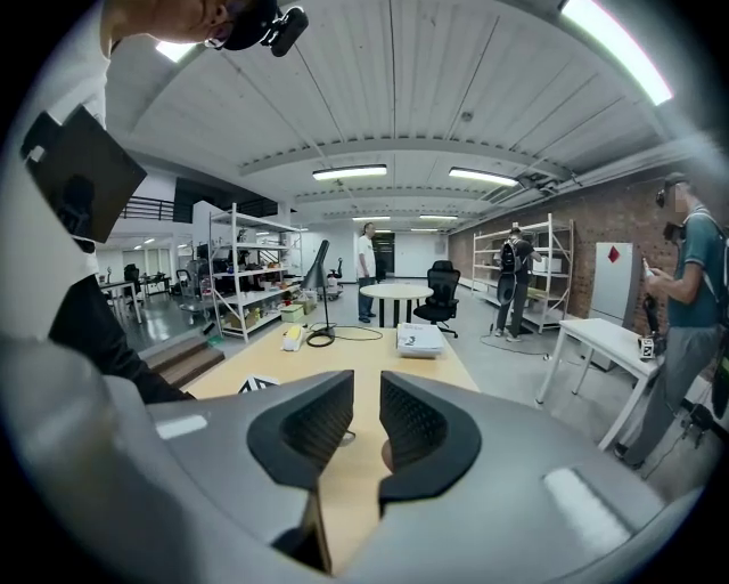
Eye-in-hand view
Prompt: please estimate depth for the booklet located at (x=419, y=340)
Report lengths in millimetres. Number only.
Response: 712

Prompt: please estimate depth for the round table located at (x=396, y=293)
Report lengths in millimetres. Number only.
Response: 2006

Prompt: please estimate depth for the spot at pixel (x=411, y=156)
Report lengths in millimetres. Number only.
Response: 2278

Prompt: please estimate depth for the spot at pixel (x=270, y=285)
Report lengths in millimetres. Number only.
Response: 2948

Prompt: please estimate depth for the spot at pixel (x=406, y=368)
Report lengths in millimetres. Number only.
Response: 620

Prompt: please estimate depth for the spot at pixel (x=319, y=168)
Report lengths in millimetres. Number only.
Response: 2585

